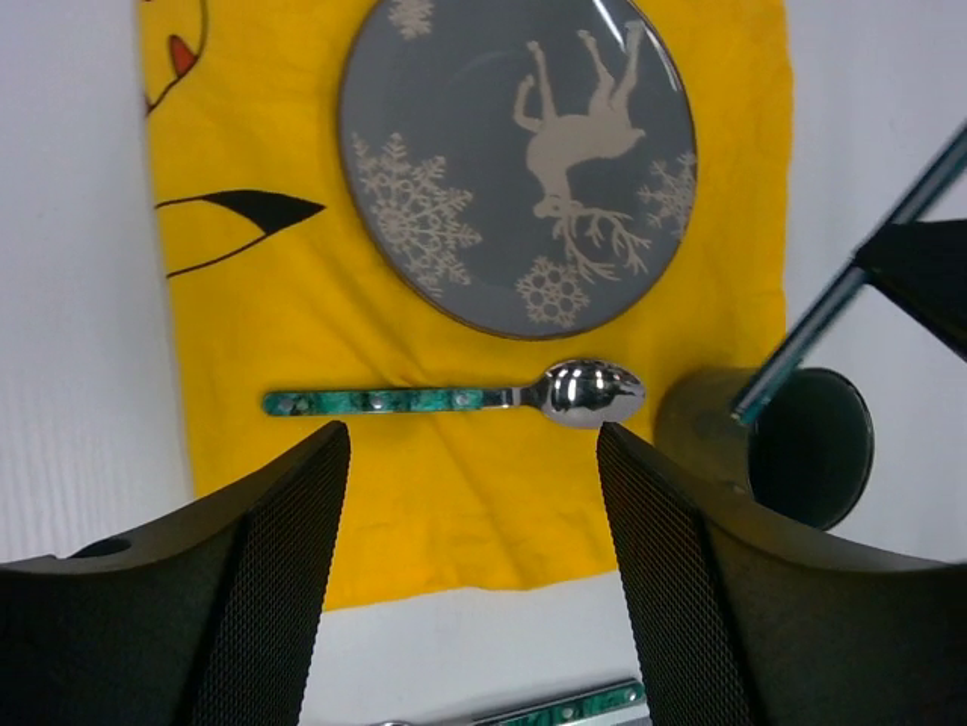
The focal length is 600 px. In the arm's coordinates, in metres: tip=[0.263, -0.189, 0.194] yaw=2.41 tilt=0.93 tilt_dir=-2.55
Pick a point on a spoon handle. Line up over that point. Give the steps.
Spoon handle: at (395, 400)
Going straight down, the gripper lands at: (371, 403)
Gap right in the image ≈ 0.012 m
Gap up in the image ≈ 0.001 m
Image right, in the arm's axes = (cos(yaw), sin(yaw)) = (cos(2.41), sin(2.41)) = (-0.744, 0.668)
Image up, in the arm's axes = (-sin(yaw), cos(yaw)) = (-0.668, -0.744)
Move = gap right × image right + gap up × image up = 0.012 × (-0.744, 0.668) + 0.001 × (-0.668, -0.744) = (-0.010, 0.007) m
New position = tip + move = (0.263, -0.189) + (-0.010, 0.007) = (0.253, -0.182) m
Length of the move = √((-0.010)² + 0.007²) = 0.012 m
Lined up already (within 0.02 m)? 0.012 < 0.02, so yes
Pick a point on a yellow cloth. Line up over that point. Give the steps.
Yellow cloth: at (464, 499)
Going straight down, the gripper lands at: (371, 403)
Gap right in the image ≈ 0.053 m
Gap up in the image ≈ -0.055 m
Image right, in the arm's axes = (cos(yaw), sin(yaw)) = (cos(2.41), sin(2.41)) = (-0.744, 0.668)
Image up, in the arm's axes = (-sin(yaw), cos(yaw)) = (-0.668, -0.744)
Move = gap right × image right + gap up × image up = 0.053 × (-0.744, 0.668) + (-0.055) × (-0.668, -0.744) = (-0.003, 0.076) m
New position = tip + move = (0.263, -0.189) + (-0.003, 0.076) = (0.260, -0.113) m
Length of the move = √((-0.003)² + 0.076²) = 0.076 m
Lined up already (within 0.02 m)? 0.076 ≥ 0.02, so no
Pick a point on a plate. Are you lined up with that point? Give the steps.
Plate: at (519, 135)
Going straight down, the gripper lands at: (371, 403)
Gap right in the image ≈ 0.081 m
Gap up in the image ≈ 0.151 m
Image right, in the arm's axes = (cos(yaw), sin(yaw)) = (cos(2.41), sin(2.41)) = (-0.744, 0.668)
Image up, in the arm's axes = (-sin(yaw), cos(yaw)) = (-0.668, -0.744)
Move = gap right × image right + gap up × image up = 0.081 × (-0.744, 0.668) + 0.151 × (-0.668, -0.744) = (-0.161, -0.058) m
New position = tip + move = (0.263, -0.189) + (-0.161, -0.058) = (0.102, -0.247) m
Length of the move = √((-0.161)² + (-0.058)²) = 0.171 m
Lined up (within 0.02 m)? 0.171 ≥ 0.02, so no
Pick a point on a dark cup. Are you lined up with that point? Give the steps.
Dark cup: at (804, 457)
Going straight down, the gripper lands at: (371, 403)
Gap right in the image ≈ 0.256 m
Gap up in the image ≈ -0.035 m
Image right, in the arm's axes = (cos(yaw), sin(yaw)) = (cos(2.41), sin(2.41)) = (-0.744, 0.668)
Image up, in the arm's axes = (-sin(yaw), cos(yaw)) = (-0.668, -0.744)
Move = gap right × image right + gap up × image up = 0.256 × (-0.744, 0.668) + (-0.035) × (-0.668, -0.744) = (-0.167, 0.197) m
New position = tip + move = (0.263, -0.189) + (-0.167, 0.197) = (0.096, 0.008) m
Length of the move = √((-0.167)² + 0.197²) = 0.258 m
Lined up (within 0.02 m)? 0.258 ≥ 0.02, so no
